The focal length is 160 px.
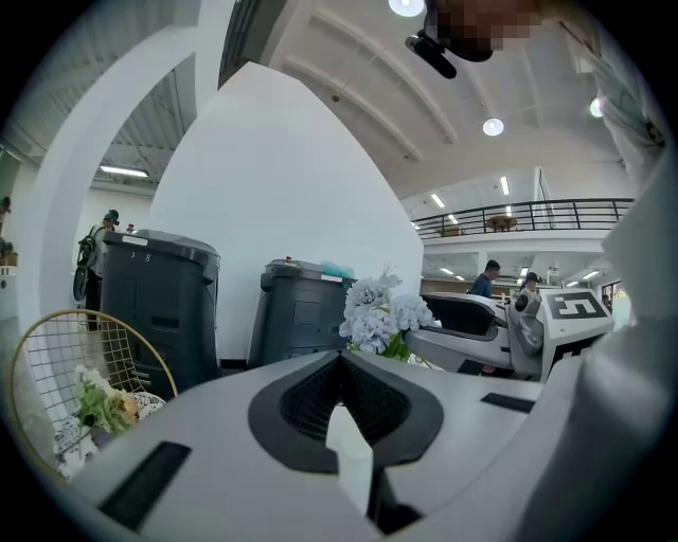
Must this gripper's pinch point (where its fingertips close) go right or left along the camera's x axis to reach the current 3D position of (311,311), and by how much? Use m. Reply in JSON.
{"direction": "left", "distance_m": 0.155}

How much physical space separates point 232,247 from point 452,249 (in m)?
5.849

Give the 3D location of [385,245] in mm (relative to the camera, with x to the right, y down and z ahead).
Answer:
(723, -435, 2433)

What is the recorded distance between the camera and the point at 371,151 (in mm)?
5599

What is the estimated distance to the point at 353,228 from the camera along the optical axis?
205.1cm

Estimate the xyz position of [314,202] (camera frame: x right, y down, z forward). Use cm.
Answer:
(-27.8, -79.1, 170.9)

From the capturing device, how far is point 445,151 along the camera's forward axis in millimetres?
4627

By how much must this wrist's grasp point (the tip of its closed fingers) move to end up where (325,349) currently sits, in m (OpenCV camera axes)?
(-0.087, 0.413, 0.801)

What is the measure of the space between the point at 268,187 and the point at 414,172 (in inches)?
267.98

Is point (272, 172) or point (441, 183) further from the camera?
point (441, 183)

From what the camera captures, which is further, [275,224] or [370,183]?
[370,183]

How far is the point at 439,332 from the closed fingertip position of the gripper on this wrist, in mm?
85

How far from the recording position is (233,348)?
4.157 ft

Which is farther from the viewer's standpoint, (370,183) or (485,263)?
(485,263)

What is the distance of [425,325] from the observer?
0.139 meters

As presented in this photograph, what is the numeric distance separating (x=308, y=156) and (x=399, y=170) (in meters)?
6.432

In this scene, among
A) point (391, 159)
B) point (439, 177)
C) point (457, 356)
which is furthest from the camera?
point (391, 159)

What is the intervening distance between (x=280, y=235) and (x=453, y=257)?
22.393 feet

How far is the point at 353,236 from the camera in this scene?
6.751 feet

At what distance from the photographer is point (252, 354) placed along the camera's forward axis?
0.873m

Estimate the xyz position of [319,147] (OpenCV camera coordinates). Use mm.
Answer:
(-242, -1565, 1694)

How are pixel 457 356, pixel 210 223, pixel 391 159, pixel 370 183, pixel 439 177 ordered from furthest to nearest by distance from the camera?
pixel 391 159 → pixel 439 177 → pixel 370 183 → pixel 210 223 → pixel 457 356

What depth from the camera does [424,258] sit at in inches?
265.99

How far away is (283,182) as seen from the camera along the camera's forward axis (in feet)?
4.895

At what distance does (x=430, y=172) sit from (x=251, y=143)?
668.7 cm

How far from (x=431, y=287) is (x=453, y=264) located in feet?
8.401

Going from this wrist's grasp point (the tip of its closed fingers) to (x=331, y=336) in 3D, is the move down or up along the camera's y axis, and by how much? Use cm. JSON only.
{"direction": "down", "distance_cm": 32.9}
